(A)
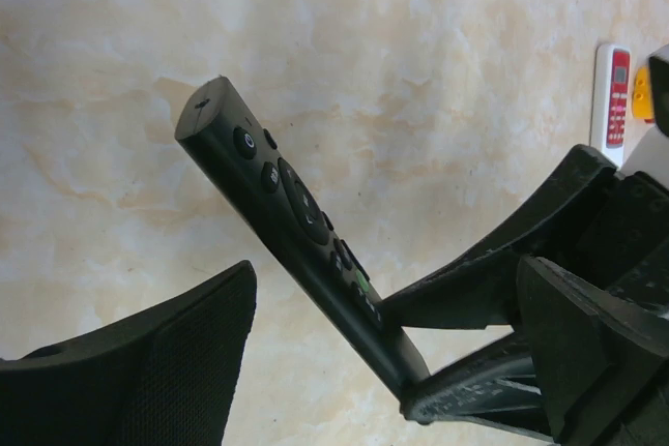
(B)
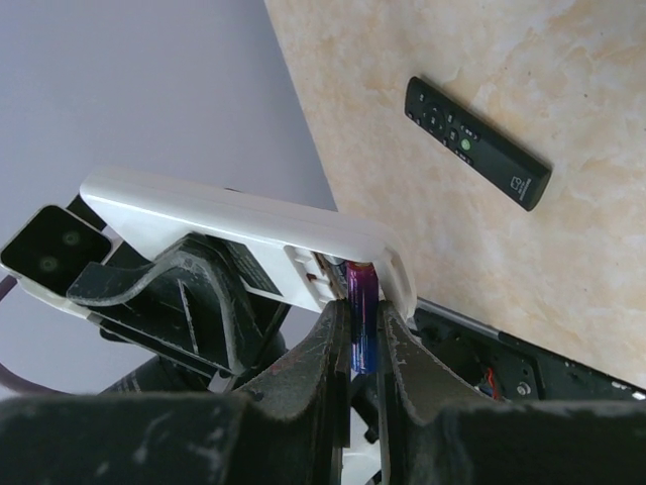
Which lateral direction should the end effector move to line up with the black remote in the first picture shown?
Left

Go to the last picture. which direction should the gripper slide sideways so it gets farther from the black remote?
Left

